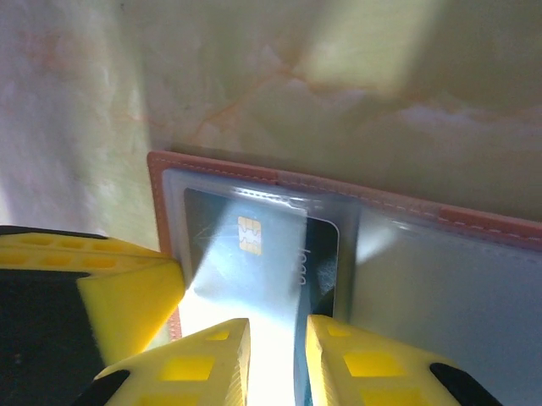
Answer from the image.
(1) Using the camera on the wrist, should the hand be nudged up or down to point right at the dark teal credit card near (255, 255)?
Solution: up
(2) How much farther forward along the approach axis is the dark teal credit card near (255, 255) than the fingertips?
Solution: 1.9 cm
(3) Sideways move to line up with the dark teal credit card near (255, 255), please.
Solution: left: 0.8 cm
